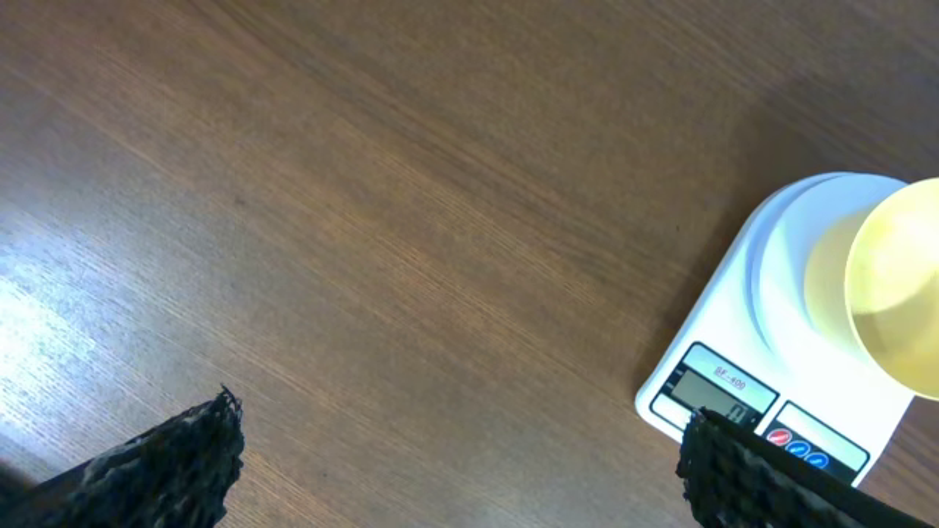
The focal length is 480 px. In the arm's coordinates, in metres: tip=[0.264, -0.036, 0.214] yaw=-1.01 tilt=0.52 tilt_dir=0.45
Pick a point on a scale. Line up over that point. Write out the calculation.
Scale: pixel (751, 365)
Going straight down, the gripper lands at: (446, 335)
Gap right in the picture ≈ 0.198 m
Gap up in the picture ≈ -0.017 m
Picture right, in the arm's axes = (cos(yaw), sin(yaw)) = (cos(-1.01), sin(-1.01)) = (0.532, -0.847)
Picture up, in the arm's axes = (-sin(yaw), cos(yaw)) = (0.847, 0.532)
Move = gap right * picture right + gap up * picture up = 0.198 * (0.532, -0.847) + (-0.017) * (0.847, 0.532) = (0.091, -0.177) m
Goal = tip + move = (0.264, -0.036) + (0.091, -0.177) = (0.355, -0.213) m
Length of the move = sqrt(0.091^2 + (-0.177)^2) = 0.199 m
Lined up before the move (within 0.02 m)? 0.199 >= 0.02, so no
